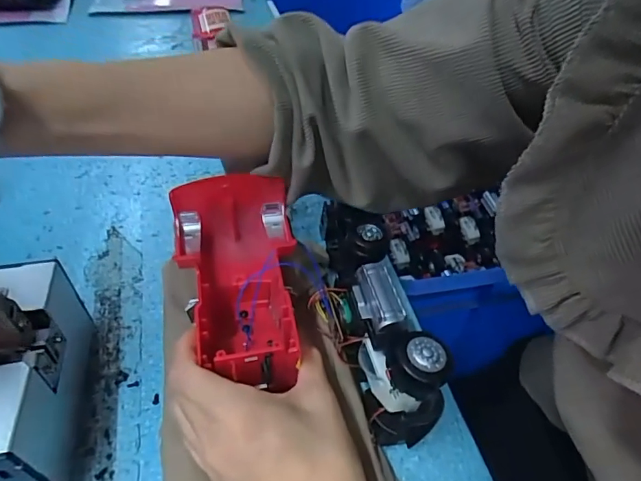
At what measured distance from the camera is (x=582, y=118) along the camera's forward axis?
16.2cm

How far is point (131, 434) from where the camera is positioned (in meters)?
0.297

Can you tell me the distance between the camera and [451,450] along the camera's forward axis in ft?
0.972

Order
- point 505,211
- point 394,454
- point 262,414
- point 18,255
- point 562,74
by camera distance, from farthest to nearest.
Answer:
point 18,255 → point 394,454 → point 262,414 → point 505,211 → point 562,74

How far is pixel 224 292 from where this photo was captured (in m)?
0.296

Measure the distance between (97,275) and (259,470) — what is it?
0.249m

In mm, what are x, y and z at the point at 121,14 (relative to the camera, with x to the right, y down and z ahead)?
(-340, -386, 769)

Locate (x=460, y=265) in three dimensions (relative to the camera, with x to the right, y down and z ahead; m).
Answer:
(0.217, 0.038, 0.691)

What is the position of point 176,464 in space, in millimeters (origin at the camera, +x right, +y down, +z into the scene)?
(-82, 128, 256)

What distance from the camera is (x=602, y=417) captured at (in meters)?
0.242

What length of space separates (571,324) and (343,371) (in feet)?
0.468

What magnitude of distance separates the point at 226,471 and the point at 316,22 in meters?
0.256

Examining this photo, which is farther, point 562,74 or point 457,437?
point 457,437

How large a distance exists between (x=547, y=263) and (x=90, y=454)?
293 millimetres

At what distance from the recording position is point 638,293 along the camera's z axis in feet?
0.665

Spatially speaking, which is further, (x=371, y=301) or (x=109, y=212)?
(x=109, y=212)

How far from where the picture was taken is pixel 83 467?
0.280m

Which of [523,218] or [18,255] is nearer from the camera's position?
[523,218]

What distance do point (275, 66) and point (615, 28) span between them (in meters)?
0.164

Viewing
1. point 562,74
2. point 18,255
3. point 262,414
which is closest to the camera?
point 562,74

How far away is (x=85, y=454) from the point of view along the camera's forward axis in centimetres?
28.6

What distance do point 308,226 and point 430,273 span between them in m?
0.352

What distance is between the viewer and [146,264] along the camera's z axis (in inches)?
15.57
